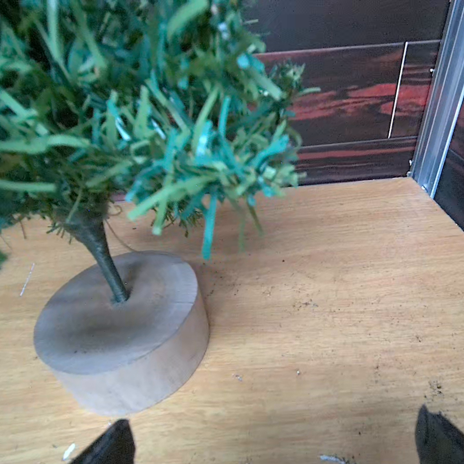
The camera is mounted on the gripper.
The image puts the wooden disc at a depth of 7.1 inches.
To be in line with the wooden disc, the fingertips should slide 3.6 inches to the left.
